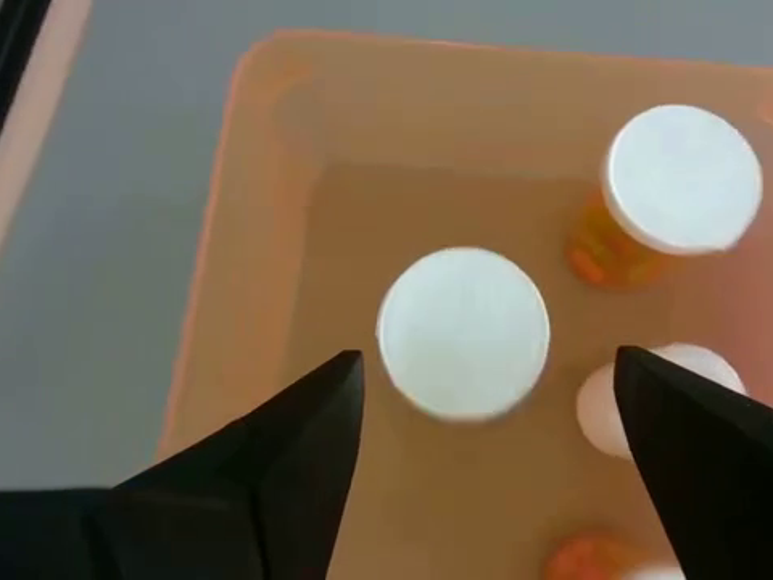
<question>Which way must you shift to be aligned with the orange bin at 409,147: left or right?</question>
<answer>left</answer>
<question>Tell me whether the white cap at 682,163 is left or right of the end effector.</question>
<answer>right</answer>
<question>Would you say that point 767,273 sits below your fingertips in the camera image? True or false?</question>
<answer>false</answer>
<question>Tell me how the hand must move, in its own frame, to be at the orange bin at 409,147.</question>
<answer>left 27 millimetres / up 34 millimetres / forward 114 millimetres</answer>
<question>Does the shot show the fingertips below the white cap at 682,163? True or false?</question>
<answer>true</answer>
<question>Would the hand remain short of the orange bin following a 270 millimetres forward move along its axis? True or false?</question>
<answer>false</answer>
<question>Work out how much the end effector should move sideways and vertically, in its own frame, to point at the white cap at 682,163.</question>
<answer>right 55 millimetres / up 36 millimetres</answer>
